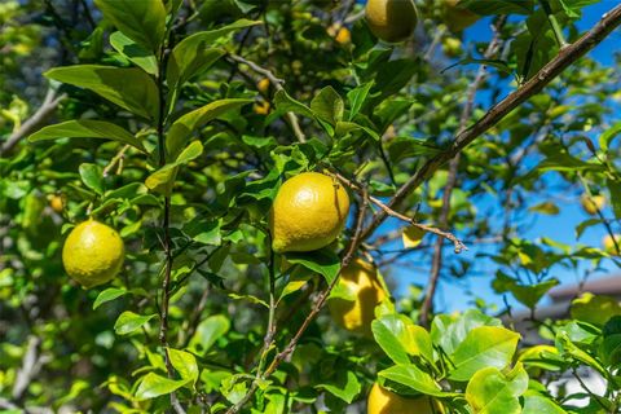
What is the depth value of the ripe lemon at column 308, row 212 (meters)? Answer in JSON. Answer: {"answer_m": 0.800}
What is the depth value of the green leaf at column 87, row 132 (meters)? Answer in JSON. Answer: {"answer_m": 0.775}
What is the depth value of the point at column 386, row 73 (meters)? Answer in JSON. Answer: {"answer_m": 0.987}
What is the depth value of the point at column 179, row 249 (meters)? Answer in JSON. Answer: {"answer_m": 0.870}
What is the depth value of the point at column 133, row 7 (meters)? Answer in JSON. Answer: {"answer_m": 0.706}
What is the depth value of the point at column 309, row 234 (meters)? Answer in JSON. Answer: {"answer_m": 0.811}
